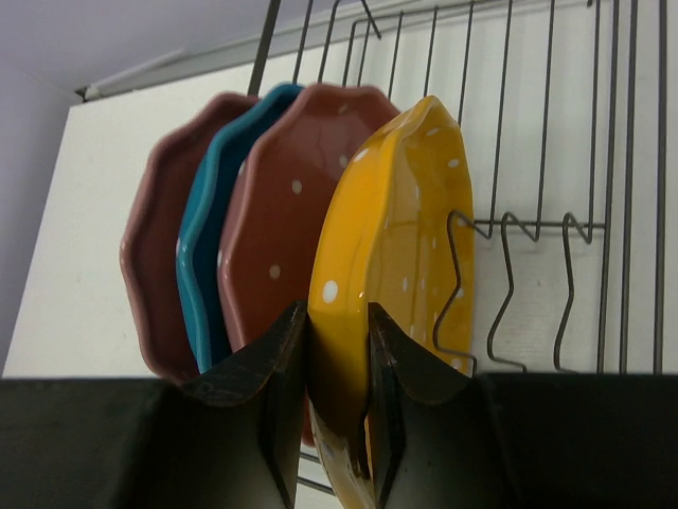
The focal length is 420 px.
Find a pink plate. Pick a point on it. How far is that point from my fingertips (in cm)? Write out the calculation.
Where the fingertips would meet: at (335, 311), depth ~ 14.9 cm
Pink plate: at (152, 232), depth ~ 19.1 cm
Ahead = object depth - fingertip depth = 19.1 - 14.9 = 4.2 cm
Right of the fingertips ~ -8.4 cm
Down from the fingertips ~ -3.0 cm
Distance = sqrt(ahead**2 + right**2 + down**2) = sqrt(4.2**2 + (-8.4)**2 + (-3.0)**2) = 9.9 cm
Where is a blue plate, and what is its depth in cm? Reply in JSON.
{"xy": [231, 143], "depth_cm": 17.8}
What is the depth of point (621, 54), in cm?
30.4
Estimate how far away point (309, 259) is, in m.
0.190
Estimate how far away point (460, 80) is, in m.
0.350
